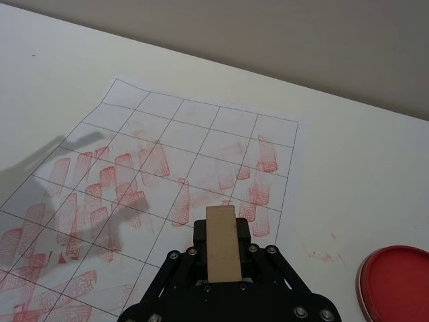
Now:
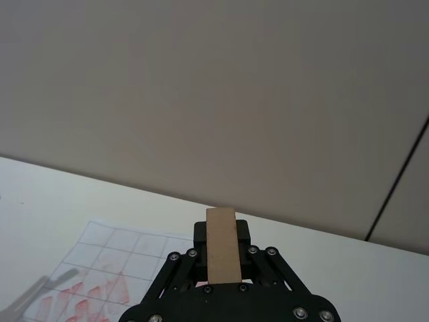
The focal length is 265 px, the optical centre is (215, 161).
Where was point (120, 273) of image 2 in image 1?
[157, 141]
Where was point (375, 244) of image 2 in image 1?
out of view
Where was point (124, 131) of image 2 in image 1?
out of view
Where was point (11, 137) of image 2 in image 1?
out of view
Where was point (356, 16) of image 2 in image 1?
out of view
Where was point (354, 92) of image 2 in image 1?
out of view
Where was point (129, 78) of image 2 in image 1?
out of view
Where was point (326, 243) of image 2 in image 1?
out of view
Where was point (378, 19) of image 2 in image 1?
out of view
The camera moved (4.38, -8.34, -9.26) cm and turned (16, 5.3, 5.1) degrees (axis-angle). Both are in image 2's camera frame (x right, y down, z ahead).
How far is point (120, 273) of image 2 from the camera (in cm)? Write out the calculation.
Same point in image 1: (157, 141)
Lens distortion: small
With the camera's turn undone = (157, 141) rotated by (-16, -5.3, -5.1) degrees = (131, 223)
Shift in y = 223 − 273 = -50 px
Pixels from centre = 223 − 161 = 62 px
Depth = (focal length × move down − pixels from centre × move ahead) ÷ shift = (265 × (-8.34) − 62 × (-9.26)) ÷ (-50) = (-2210.1 − (-574.12)) ÷ (-50) = -1635.98 ÷ (-50) = 32.7 cm
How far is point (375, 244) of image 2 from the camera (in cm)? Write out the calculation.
Same point in image 1: out of view, so can't triangulate
Estimated depth ≈ 37.2 cm
